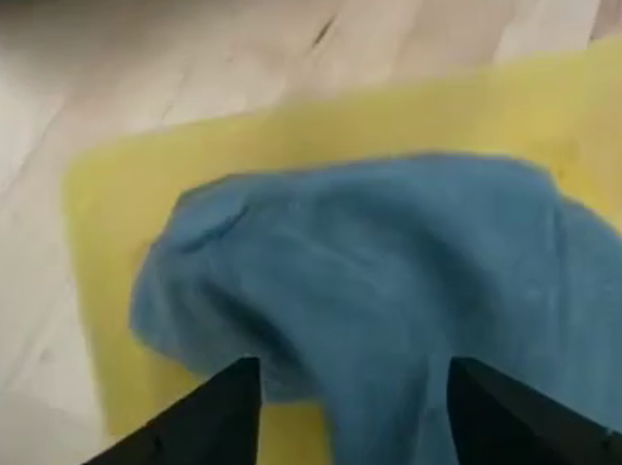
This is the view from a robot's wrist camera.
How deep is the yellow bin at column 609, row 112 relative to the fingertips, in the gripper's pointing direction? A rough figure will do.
approx. 0.23 m
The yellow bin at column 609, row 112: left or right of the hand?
right
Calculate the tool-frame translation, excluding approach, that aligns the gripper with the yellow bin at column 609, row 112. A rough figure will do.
right 0.17 m and up 0.04 m
